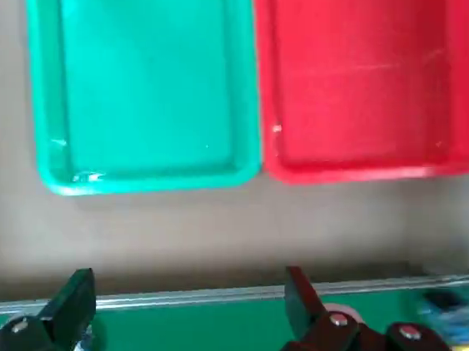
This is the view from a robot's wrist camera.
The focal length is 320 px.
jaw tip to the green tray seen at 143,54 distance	313 mm
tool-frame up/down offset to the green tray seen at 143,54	up by 152 mm
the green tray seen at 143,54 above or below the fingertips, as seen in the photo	above
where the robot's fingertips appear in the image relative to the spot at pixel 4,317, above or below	above
